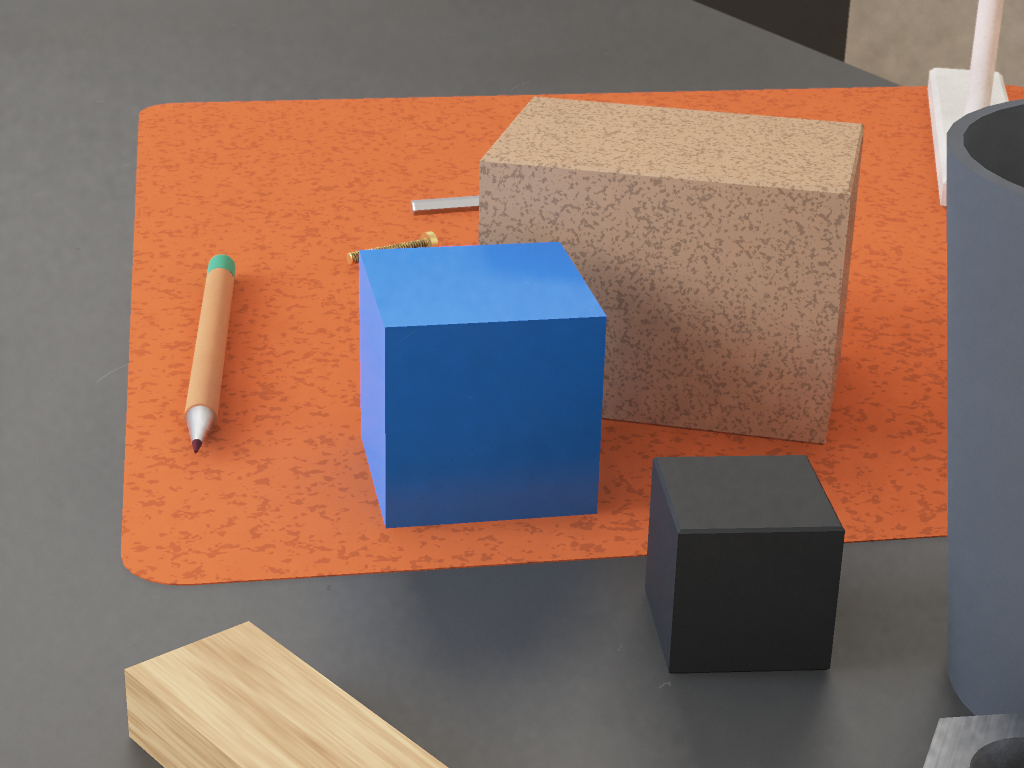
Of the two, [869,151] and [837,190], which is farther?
[869,151]

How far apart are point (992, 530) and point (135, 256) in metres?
0.33

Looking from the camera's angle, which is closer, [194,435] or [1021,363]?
[1021,363]

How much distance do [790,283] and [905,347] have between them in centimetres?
9.0

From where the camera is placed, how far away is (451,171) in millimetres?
677

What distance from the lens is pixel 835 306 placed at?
457mm

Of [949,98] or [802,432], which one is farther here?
[949,98]

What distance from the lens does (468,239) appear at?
2.002 feet

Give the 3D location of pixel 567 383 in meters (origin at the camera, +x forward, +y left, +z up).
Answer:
(0.421, -0.013, 0.000)

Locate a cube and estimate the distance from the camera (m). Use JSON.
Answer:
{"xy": [742, 564], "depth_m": 0.365}

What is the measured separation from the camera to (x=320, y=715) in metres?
0.33

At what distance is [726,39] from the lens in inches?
34.54

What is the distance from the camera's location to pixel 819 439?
1.550 feet

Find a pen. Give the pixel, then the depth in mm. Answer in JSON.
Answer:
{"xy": [210, 350], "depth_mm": 500}

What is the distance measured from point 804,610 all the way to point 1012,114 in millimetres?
105

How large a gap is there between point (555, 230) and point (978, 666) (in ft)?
0.54

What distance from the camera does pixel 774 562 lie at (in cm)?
36.6

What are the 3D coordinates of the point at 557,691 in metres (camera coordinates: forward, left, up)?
(0.368, -0.009, -0.061)

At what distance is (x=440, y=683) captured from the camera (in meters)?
0.37
